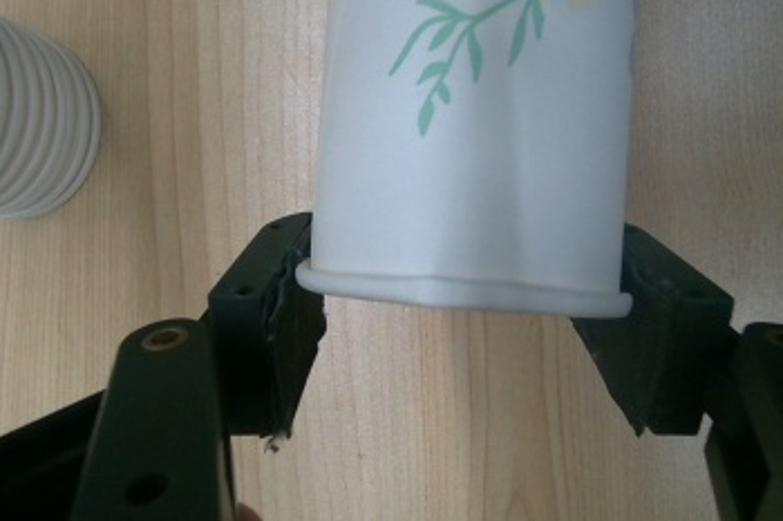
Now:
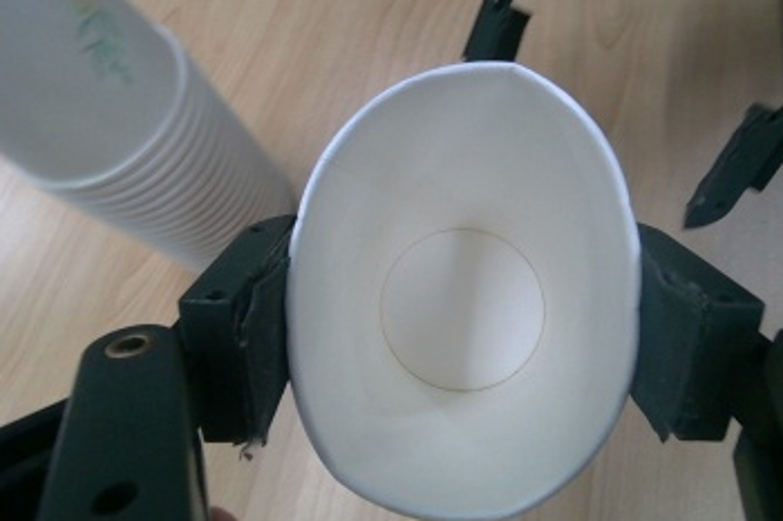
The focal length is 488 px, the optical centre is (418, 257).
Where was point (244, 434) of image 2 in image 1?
on the gripper
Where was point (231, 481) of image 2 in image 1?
hidden
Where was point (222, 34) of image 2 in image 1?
out of view
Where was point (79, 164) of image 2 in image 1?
out of view
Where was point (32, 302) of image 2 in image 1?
out of view
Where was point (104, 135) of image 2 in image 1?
out of view
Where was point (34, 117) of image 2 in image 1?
out of view
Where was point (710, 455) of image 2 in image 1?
hidden
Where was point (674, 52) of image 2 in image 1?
out of view
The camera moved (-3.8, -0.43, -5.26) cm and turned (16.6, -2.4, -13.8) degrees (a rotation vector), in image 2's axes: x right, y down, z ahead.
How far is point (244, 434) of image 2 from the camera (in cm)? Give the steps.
Same point in image 1: it moves with the camera, so can't triangulate
Depth by eye ≈ 7.7 cm
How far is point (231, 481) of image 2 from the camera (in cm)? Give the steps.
Same point in image 1: hidden, so can't triangulate
Depth by eye ≈ 21.5 cm
